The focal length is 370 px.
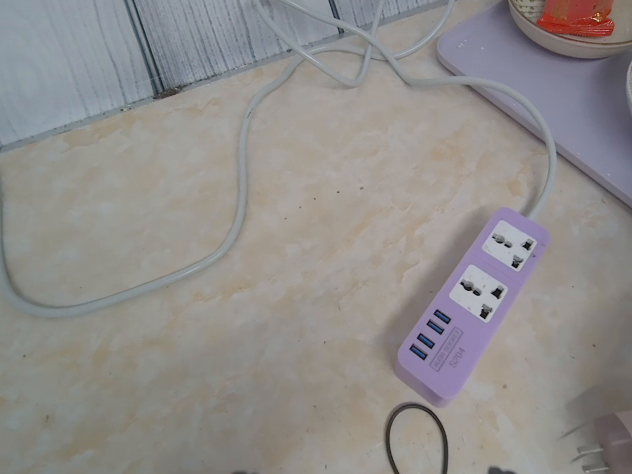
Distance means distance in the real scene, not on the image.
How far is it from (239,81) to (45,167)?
0.201 meters

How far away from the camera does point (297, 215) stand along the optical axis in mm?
329

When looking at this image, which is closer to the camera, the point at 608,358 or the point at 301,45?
the point at 608,358

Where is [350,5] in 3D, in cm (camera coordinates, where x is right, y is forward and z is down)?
(4.4, 44.9, -25.5)

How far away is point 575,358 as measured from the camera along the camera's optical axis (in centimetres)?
25.1

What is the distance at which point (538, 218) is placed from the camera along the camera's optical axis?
0.308 meters

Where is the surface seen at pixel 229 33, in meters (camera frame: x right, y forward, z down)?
(-0.089, 0.415, -0.202)

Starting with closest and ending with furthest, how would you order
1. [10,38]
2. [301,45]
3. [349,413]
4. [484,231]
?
[349,413], [484,231], [10,38], [301,45]

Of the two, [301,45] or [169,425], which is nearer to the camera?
[169,425]

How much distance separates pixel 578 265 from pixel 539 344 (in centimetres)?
7.8

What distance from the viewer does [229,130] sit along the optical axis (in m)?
0.385

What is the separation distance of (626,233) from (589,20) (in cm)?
24.5

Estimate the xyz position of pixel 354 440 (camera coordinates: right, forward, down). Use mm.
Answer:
(27, 240, 128)

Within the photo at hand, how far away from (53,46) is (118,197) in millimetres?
139

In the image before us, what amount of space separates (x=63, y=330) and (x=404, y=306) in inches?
10.20

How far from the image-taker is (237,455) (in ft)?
0.797

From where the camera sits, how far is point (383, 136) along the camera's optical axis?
0.366 metres

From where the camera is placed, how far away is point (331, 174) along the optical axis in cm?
34.8

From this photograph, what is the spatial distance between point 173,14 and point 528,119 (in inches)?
14.22

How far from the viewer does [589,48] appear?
14.64 inches

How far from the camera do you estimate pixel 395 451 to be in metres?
0.234

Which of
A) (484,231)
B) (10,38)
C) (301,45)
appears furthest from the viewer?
(301,45)
